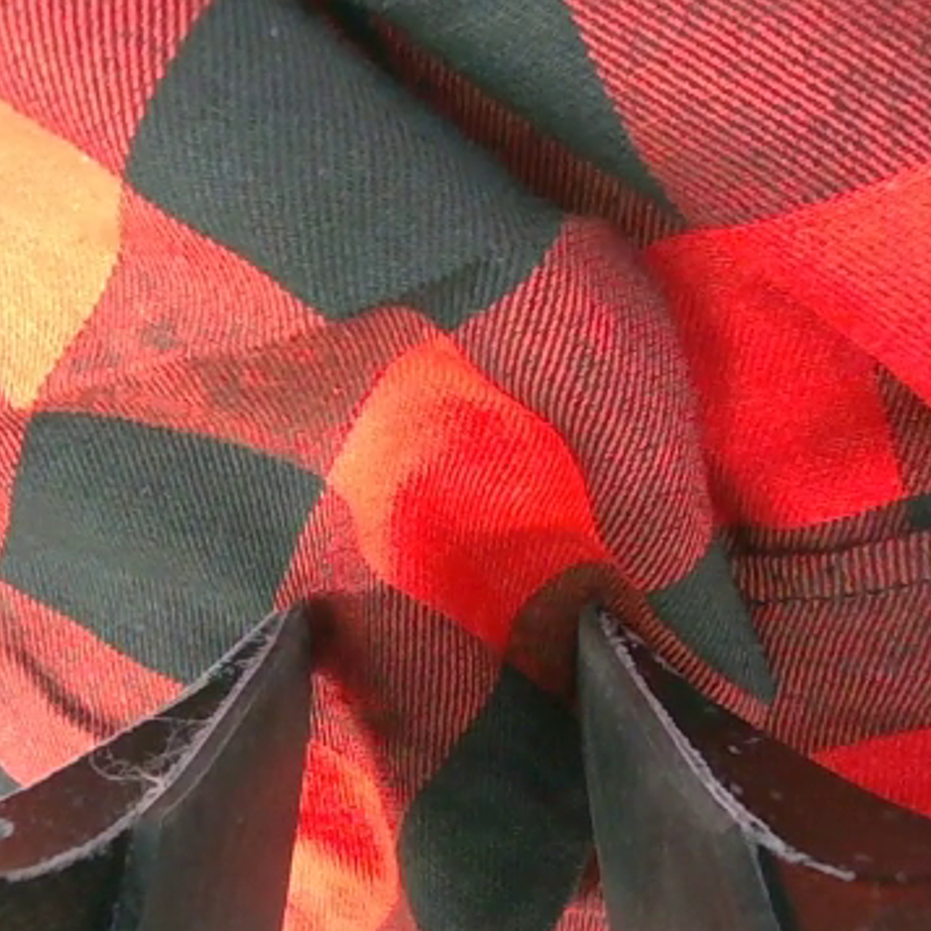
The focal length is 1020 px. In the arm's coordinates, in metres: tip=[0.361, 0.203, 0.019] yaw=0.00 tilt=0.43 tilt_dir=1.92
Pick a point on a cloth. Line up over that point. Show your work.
Cloth: at (762, 262)
Going straight down, the gripper lands at: (441, 640)
Offset right in the picture ~ 0.037 m
Offset up in the picture ~ 0.060 m
Picture right, in the arm's axes = (cos(yaw), sin(yaw)) = (cos(0.00), sin(0.00)) = (1.000, 0.000)
Picture up, in the arm's axes = (-sin(yaw), cos(yaw)) = (0.000, 1.000)
Move = offset right * picture right + offset up * picture up = 0.037 * (1.000, 0.000) + 0.060 * (0.000, 1.000) = (0.037, 0.060) m
Goal = tip + move = (0.361, 0.203) + (0.037, 0.060) = (0.398, 0.263) m
Distance to move = sqrt(0.037**2 + 0.060**2) = 0.070 m
Lined up before moving (within 0.02 m)? 0.070 >= 0.02, so no
